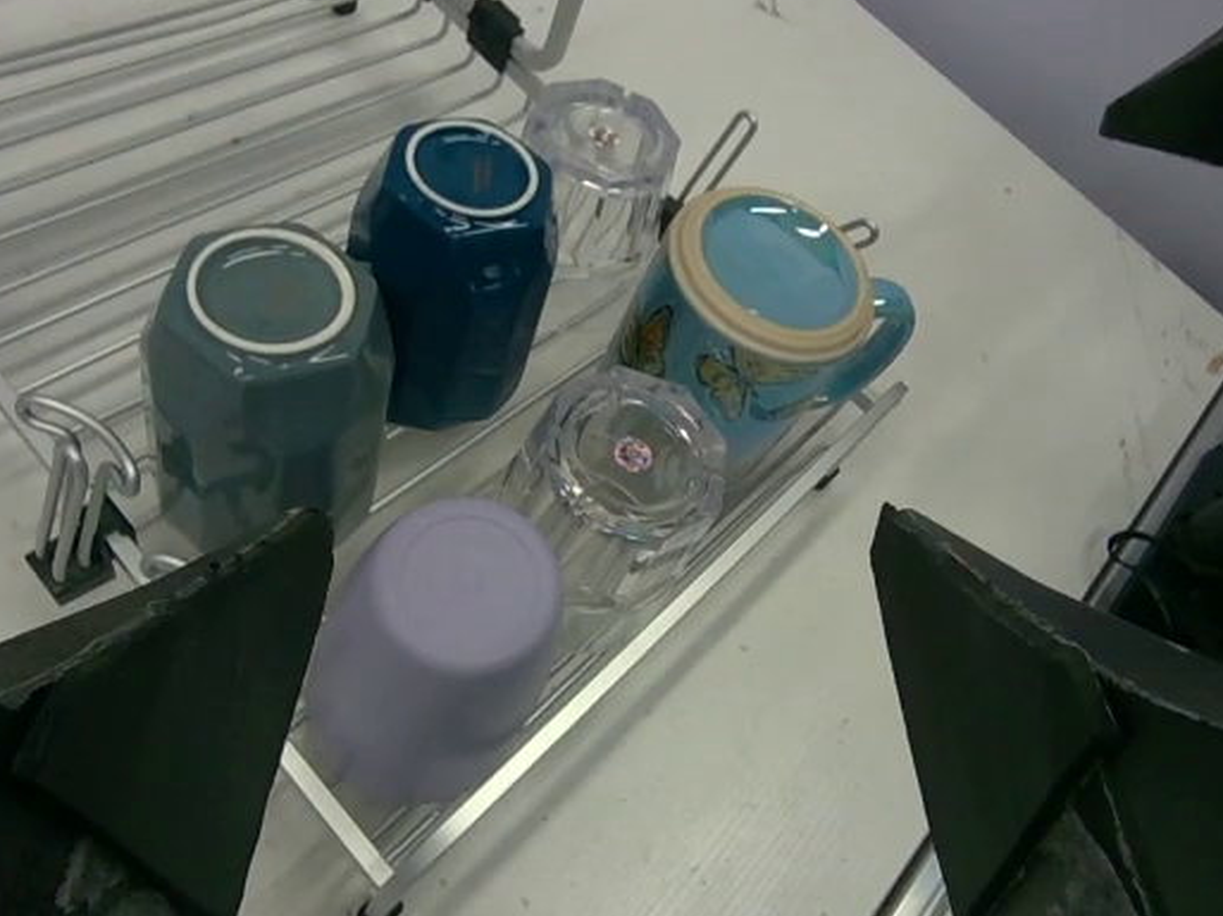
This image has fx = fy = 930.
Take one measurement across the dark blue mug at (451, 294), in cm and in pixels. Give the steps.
Physical size ≈ 12.1 cm
Edge pixels: (451, 120), (451, 423)
Apparent size = 423 - 120 = 303 px
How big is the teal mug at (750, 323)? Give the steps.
Physical size ≈ 8.9 cm
Edge pixels: (689, 389), (841, 227)
Apparent size = sqrt((841 - 689)^2 + (389 - 227)^2) = 222 px
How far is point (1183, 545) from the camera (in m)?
0.531
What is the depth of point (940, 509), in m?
0.525
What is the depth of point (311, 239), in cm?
28.8
